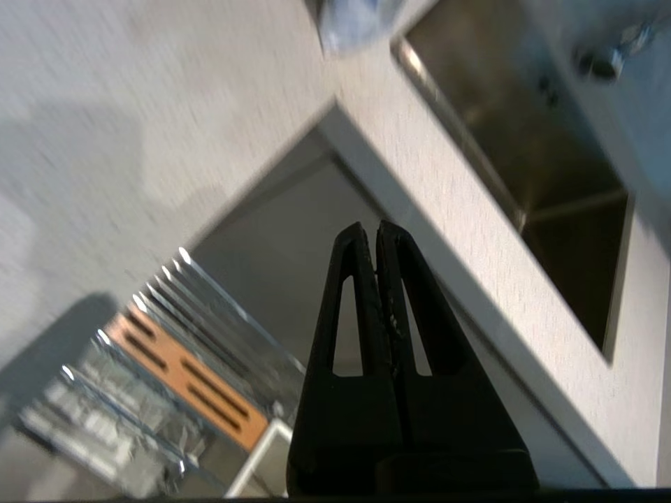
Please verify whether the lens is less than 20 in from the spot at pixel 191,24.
yes
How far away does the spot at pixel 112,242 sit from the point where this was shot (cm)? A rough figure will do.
25
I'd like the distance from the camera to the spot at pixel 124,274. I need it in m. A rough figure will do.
0.25
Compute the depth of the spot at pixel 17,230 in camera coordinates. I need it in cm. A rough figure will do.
23
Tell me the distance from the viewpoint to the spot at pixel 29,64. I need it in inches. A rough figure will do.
10
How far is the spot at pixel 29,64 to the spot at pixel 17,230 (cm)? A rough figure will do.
9
